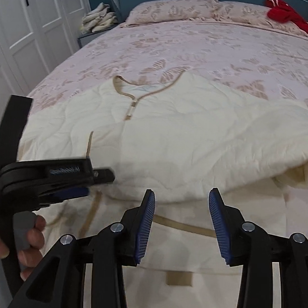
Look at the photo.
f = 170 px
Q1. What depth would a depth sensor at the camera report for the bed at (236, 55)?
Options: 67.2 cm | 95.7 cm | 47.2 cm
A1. 47.2 cm

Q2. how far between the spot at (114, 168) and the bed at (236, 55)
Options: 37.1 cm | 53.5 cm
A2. 53.5 cm

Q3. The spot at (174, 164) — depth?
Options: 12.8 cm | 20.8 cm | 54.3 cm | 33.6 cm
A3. 20.8 cm

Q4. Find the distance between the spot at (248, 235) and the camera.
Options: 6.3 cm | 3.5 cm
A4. 6.3 cm

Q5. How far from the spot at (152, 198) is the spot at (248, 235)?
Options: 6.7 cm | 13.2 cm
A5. 6.7 cm

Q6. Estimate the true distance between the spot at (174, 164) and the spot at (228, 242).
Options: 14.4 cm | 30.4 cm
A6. 14.4 cm

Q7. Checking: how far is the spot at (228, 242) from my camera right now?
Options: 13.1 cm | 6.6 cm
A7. 6.6 cm

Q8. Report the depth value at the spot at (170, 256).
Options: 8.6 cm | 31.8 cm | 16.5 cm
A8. 16.5 cm

